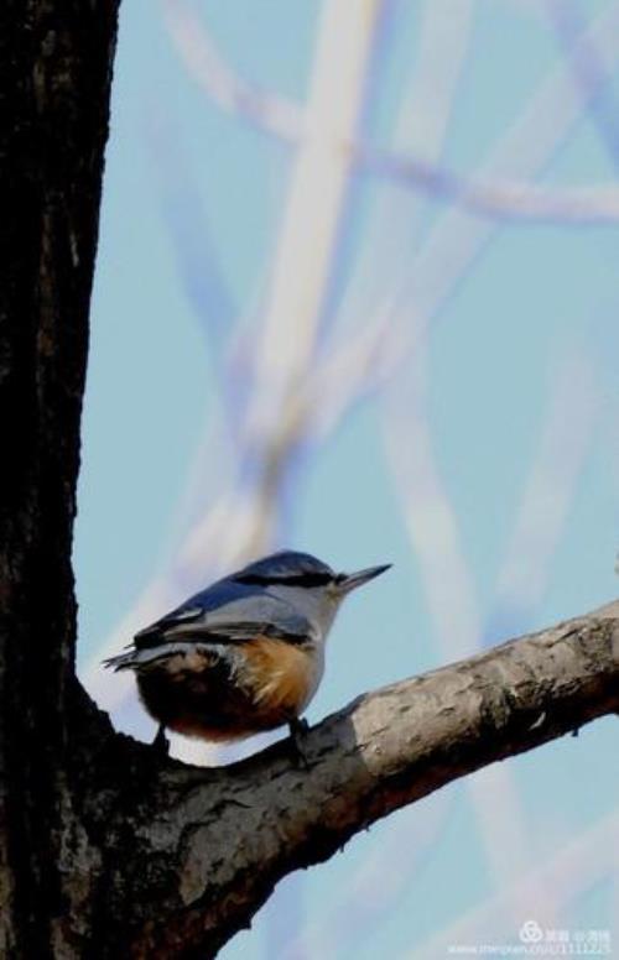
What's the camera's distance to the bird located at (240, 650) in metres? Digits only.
0.848
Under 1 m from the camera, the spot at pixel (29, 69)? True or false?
true
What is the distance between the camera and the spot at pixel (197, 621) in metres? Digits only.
0.847
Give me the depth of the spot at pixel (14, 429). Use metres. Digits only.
0.595
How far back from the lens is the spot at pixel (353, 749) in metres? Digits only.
0.645
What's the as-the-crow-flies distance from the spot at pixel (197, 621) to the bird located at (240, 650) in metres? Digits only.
0.019
